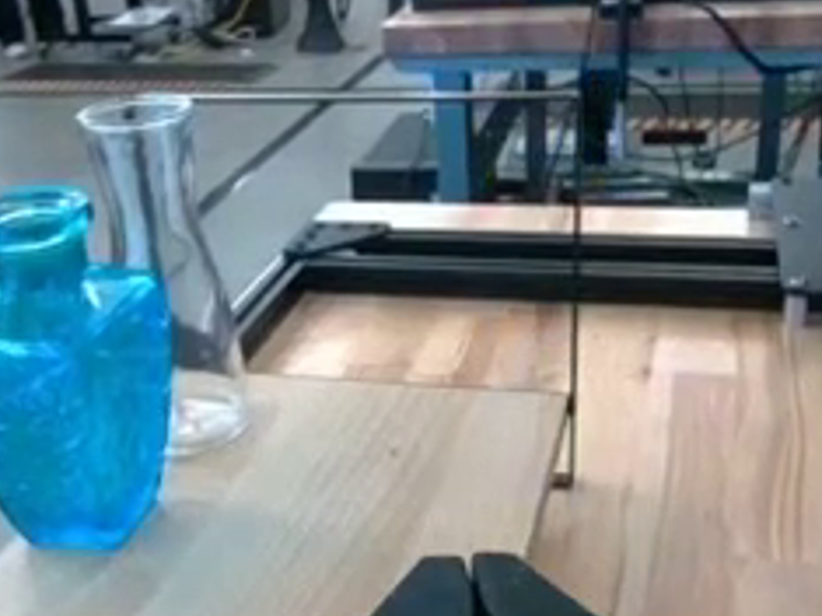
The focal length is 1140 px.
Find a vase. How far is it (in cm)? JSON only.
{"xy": [54, 348], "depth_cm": 38.5}
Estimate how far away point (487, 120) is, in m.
1.761
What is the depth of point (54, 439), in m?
0.399
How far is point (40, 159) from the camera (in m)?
4.144
